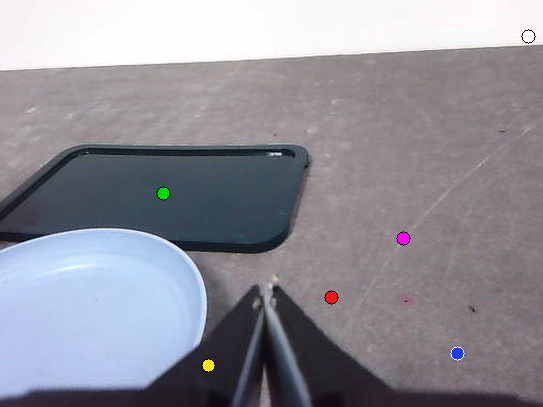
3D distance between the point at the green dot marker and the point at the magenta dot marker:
21.0 centimetres.
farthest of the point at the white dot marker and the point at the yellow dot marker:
The point at the white dot marker.
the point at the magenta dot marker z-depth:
34.6 centimetres.
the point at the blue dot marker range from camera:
25.9 centimetres.
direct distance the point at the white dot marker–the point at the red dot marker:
58.1 centimetres.
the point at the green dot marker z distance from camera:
42.6 centimetres.
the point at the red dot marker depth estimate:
30.5 centimetres.
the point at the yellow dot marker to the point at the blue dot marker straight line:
21.2 centimetres.
